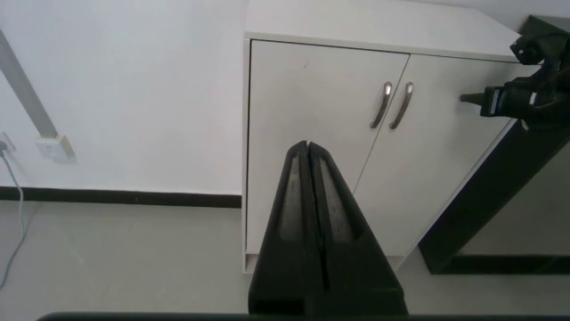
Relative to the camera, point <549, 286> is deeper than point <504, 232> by 19 cm.
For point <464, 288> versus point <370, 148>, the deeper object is point <464, 288>.
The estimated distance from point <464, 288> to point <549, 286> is 32 cm.
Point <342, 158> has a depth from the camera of 57 cm.
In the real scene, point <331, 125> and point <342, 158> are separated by 9 cm, point to point.
